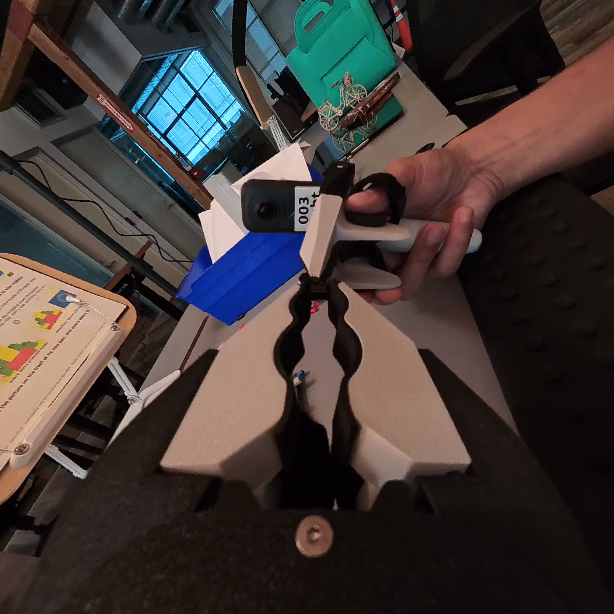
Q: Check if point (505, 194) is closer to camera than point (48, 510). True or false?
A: True.
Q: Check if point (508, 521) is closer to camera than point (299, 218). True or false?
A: True.
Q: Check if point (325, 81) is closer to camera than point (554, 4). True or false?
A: True.
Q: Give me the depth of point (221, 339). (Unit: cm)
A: The distance between the lens and point (221, 339) is 55.0 cm.
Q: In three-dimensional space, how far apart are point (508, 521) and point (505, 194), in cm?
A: Going straight from point (508, 521) to point (505, 194) covers 28.3 cm.
